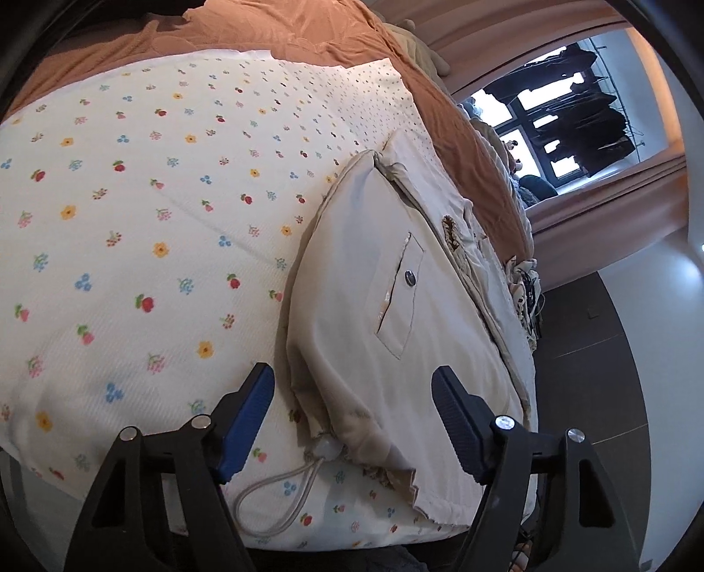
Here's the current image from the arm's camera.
> Work out how far the beige jacket at (387, 281) is from the camera's viewpoint.
Roughly 7.7 inches from the viewpoint.
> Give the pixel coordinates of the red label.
I can't tell, because I don't see any red label.
